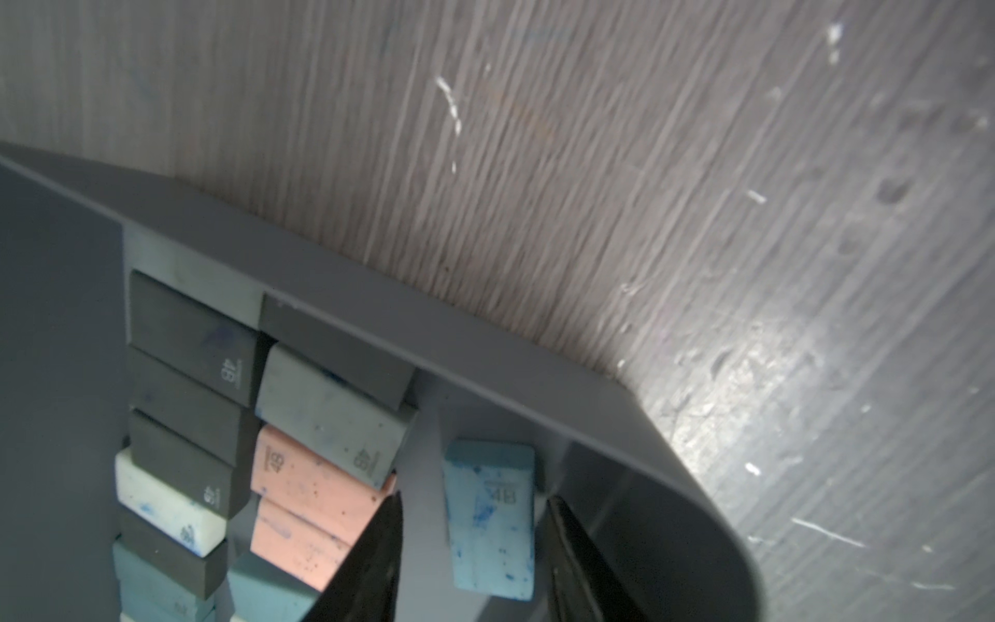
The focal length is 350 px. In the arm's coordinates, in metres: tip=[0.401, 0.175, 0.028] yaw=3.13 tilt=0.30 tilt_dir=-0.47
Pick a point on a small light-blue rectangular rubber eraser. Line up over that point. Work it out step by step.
Small light-blue rectangular rubber eraser: pixel (488, 471)
Where the gripper would land: (486, 504)
Error right in the image ≈ 0.000 m
Error up in the image ≈ 0.010 m
Image right, in the arm's axes = (cos(yaw), sin(yaw)) = (cos(3.13), sin(3.13)) = (-1.000, 0.012)
Image up, in the arm's axes = (-sin(yaw), cos(yaw)) = (-0.012, -1.000)
Move = error right × image right + error up × image up = 0.000 × (-1.000, 0.012) + 0.010 × (-0.012, -1.000) = (0.000, -0.010) m
Target = tip + move = (0.401, 0.175) + (0.000, -0.010) = (0.401, 0.165) m
Distance to move = √(0.000² + (-0.010)²) = 0.010 m
Already lined up (within 0.02 m)? 0.010 < 0.02, so yes
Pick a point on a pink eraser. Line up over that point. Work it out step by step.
Pink eraser: pixel (295, 478)
Where the gripper would land: (486, 504)
Error right in the image ≈ -0.063 m
Error up in the image ≈ -0.005 m, after correcting for the viewing angle (in raw pixels, the point is above the landing spot)
Image right, in the arm's axes = (cos(yaw), sin(yaw)) = (cos(3.13), sin(3.13)) = (-1.000, 0.012)
Image up, in the arm's axes = (-sin(yaw), cos(yaw)) = (-0.012, -1.000)
Move = error right × image right + error up × image up = -0.063 × (-1.000, 0.012) + (-0.005) × (-0.012, -1.000) = (0.063, 0.004) m
Target = tip + move = (0.401, 0.175) + (0.063, 0.004) = (0.464, 0.179) m
Distance to move = √(0.063² + 0.004²) = 0.063 m
Already lined up (within 0.02 m)? 0.063 ≥ 0.02, so no
